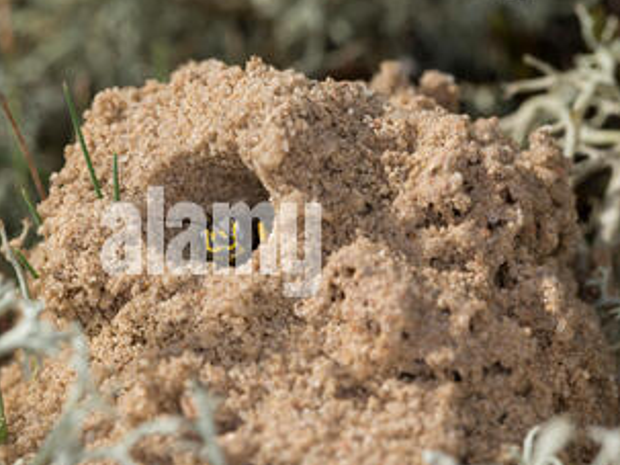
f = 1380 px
Distance of the green grass blade @ (82,140) from the lens? Roughly is fine. ~10 cm
Tell me the distance from the viewpoint to the wasp. Roughly is fine. ~10 cm
